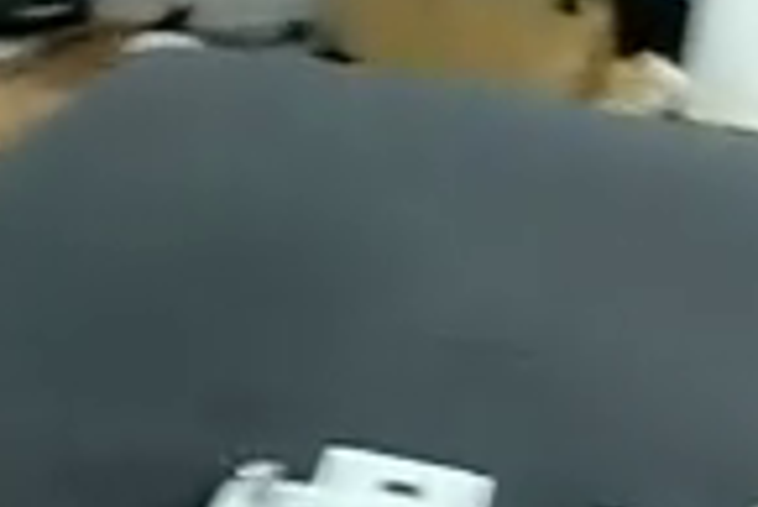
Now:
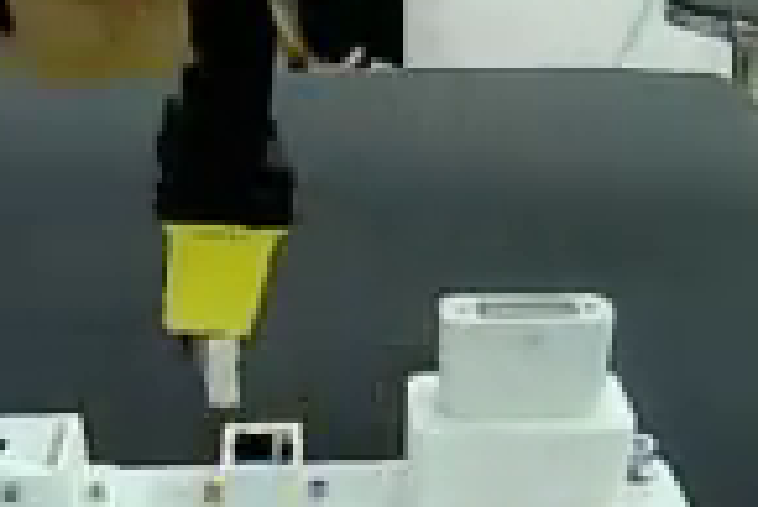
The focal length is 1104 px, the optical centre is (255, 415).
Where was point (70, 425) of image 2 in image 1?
[482, 488]
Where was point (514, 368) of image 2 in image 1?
out of view
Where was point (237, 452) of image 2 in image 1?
out of view
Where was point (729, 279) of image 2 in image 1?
out of view
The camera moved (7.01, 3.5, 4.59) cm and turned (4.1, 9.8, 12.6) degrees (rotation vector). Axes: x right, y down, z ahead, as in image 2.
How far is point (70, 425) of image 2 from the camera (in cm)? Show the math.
Same point in image 1: (482, 488)
Lens distortion: small
Without the rotation = (482, 488) rotated by (-4.1, -9.8, -12.6) degrees = (311, 535)
Disparity in x = 311 - 70 = 241 px
Pixels from centre = 311 - 255 = 56 px
Depth = (focal length * move right - pixels from centre * move ahead) / disparity = (1104 * 7.01 - 56 * 4.59) / 241 = (7739.04 - 257.04) / 241 = 7482 / 241 = 31.0 cm
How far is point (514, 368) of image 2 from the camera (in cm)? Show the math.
Same point in image 1: out of view, so can't triangulate
Estimated depth: about 27.4 cm
